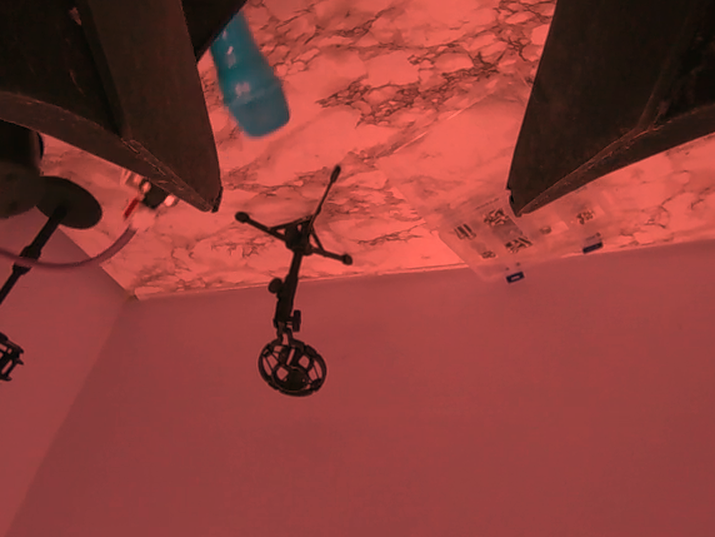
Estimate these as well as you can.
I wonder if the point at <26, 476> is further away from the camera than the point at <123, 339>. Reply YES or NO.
NO.
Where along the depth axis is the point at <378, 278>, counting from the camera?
83.8 cm.
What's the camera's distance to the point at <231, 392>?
79.3 cm.
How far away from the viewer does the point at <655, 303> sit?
65.6 cm.
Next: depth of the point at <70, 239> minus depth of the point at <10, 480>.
13.3 cm.
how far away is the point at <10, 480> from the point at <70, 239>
42.0 cm.
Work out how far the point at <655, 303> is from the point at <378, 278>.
40.6 cm.
